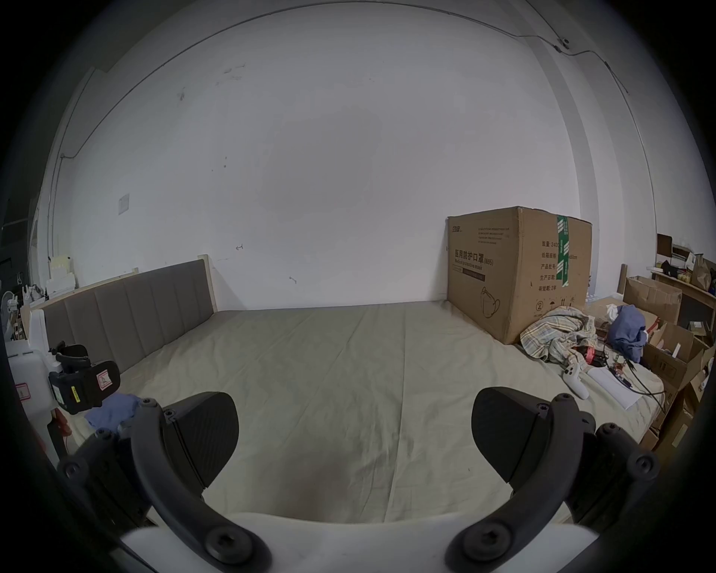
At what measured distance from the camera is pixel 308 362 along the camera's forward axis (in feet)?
2.130

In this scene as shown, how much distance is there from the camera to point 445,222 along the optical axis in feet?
3.715

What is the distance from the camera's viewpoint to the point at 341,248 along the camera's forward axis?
1165 mm

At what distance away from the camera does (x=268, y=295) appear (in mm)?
1223

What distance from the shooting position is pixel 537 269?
57.6 centimetres

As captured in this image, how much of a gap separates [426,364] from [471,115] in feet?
4.880

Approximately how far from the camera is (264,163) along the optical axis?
1036 millimetres

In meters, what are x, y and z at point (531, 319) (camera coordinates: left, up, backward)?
(-0.651, -0.123, -0.618)

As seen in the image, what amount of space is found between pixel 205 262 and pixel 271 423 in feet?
3.876

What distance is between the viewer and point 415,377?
1.779 ft

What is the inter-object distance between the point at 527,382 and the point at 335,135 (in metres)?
1.402

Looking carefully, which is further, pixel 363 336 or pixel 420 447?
pixel 363 336

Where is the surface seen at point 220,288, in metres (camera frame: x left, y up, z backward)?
(0.901, -0.009, -1.208)

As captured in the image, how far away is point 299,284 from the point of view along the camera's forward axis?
1210 mm

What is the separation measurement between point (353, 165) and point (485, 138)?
896 mm

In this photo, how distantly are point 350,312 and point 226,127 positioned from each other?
4.781 feet

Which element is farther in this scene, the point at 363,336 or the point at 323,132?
the point at 323,132

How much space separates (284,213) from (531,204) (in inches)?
64.48

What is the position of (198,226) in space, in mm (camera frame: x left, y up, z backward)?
(1059, 398, -1110)

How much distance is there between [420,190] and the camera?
108.9cm

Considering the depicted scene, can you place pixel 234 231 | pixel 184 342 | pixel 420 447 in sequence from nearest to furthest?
pixel 420 447
pixel 184 342
pixel 234 231

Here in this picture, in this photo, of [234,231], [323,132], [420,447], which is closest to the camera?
[420,447]

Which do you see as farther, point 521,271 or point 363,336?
point 363,336
